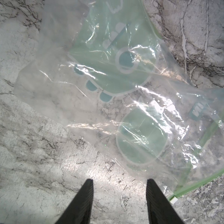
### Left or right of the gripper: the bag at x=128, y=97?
right

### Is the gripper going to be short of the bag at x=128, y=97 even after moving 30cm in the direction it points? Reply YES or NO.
NO

